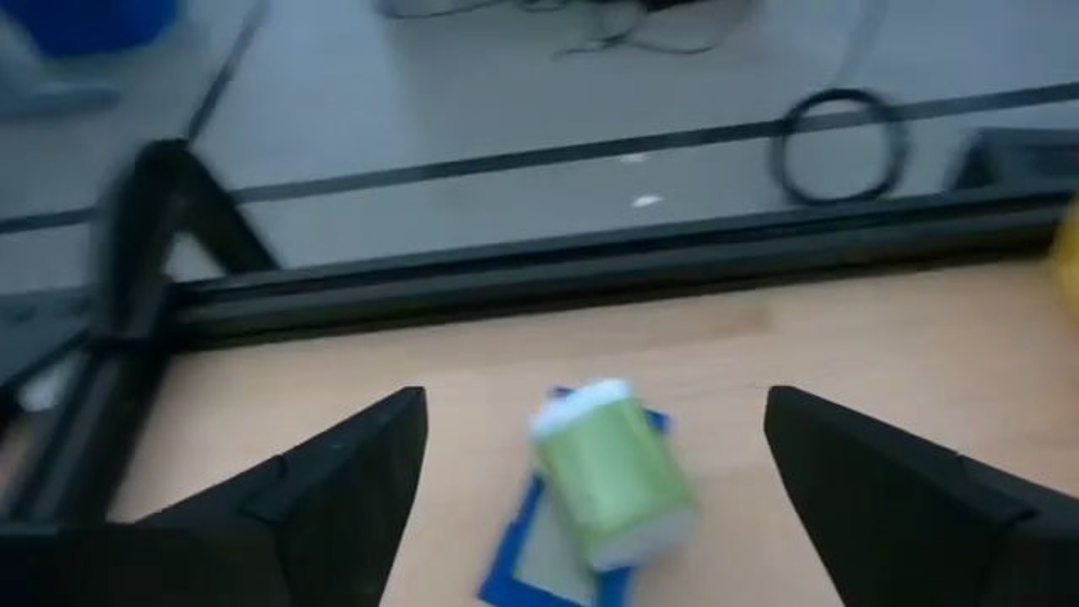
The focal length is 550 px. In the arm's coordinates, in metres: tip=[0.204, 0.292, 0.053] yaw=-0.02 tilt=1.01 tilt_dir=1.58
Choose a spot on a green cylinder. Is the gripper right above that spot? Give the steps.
Green cylinder: pixel (616, 486)
Going straight down, the gripper lands at: (593, 442)
Offset right in the image ~ 0.004 m
Offset up in the image ~ -0.010 m
Image right, in the arm's axes = (cos(yaw), sin(yaw)) = (cos(-0.02), sin(-0.02)) = (1.000, -0.020)
Image up, in the arm's axes = (-sin(yaw), cos(yaw)) = (0.020, 1.000)
Move = offset right * image right + offset up * image up = 0.004 * (1.000, -0.020) + (-0.010) * (0.020, 1.000) = (0.004, -0.010) m
Goal = tip + move = (0.204, 0.292) + (0.004, -0.010) = (0.208, 0.282) m
Length of the move = sqrt(0.004**2 + (-0.010)**2) = 0.011 m
Lined up (within 0.02 m)? 0.011 < 0.02, so yes
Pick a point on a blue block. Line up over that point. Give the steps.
Blue block: pixel (513, 557)
Going straight down, the gripper lands at: (593, 442)
Offset right in the image ~ -0.022 m
Offset up in the image ~ -0.016 m
Image right, in the arm's axes = (cos(yaw), sin(yaw)) = (cos(-0.02), sin(-0.02)) = (1.000, -0.020)
Image up, in the arm's axes = (-sin(yaw), cos(yaw)) = (0.020, 1.000)
Move = offset right * image right + offset up * image up = -0.022 * (1.000, -0.020) + (-0.016) * (0.020, 1.000) = (-0.022, -0.016) m
Goal = tip + move = (0.204, 0.292) + (-0.022, -0.016) = (0.182, 0.276) m
Length of the move = sqrt((-0.022)**2 + (-0.016)**2) = 0.027 m
Lined up to begin with (within 0.02 m)? 0.027 >= 0.02, so no
